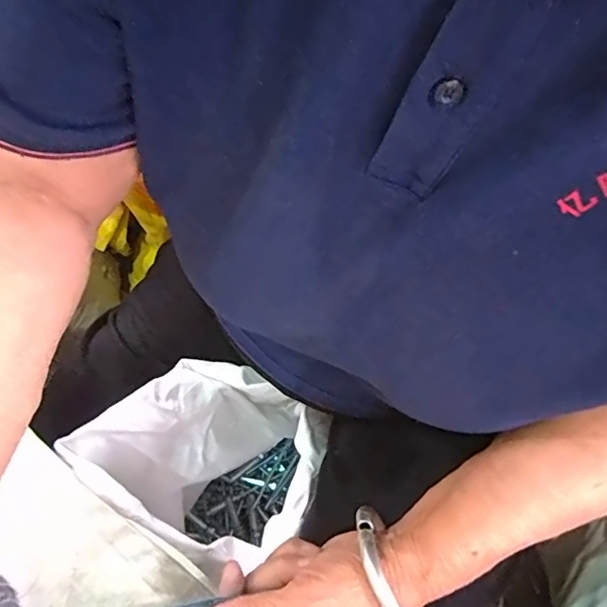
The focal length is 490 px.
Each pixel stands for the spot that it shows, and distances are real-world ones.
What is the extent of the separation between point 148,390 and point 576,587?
1.556ft

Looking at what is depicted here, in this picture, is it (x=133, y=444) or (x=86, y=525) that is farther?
(x=133, y=444)

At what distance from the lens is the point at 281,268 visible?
27.6 cm

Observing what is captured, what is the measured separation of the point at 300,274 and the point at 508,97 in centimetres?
13.5

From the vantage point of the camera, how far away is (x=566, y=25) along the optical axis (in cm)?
15.4

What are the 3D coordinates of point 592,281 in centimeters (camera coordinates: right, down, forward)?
(12.3, -1.0, 20.9)

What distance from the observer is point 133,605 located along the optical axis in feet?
1.017

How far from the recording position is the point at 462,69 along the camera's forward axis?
0.173 m

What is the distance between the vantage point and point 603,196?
0.188 metres

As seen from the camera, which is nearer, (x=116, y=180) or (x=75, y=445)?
(x=116, y=180)

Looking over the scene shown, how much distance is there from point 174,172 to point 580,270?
0.207m

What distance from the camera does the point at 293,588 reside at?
0.275 meters

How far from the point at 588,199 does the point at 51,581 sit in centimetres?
37.5

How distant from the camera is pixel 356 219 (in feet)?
0.776

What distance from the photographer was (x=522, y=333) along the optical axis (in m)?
0.240

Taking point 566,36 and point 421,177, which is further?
point 421,177

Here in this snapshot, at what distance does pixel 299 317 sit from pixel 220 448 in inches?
12.81

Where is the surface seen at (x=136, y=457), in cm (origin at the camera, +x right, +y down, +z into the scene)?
(-17.0, 15.7, 49.8)

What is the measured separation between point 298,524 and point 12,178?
1.183 feet

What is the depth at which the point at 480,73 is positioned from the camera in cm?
17.2

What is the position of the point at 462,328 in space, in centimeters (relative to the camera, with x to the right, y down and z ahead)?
(8.2, 1.3, 25.2)

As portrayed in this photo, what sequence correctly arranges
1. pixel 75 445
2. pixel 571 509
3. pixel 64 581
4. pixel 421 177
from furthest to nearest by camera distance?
pixel 75 445, pixel 64 581, pixel 571 509, pixel 421 177

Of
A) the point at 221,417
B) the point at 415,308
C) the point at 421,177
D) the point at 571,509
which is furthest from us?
the point at 221,417
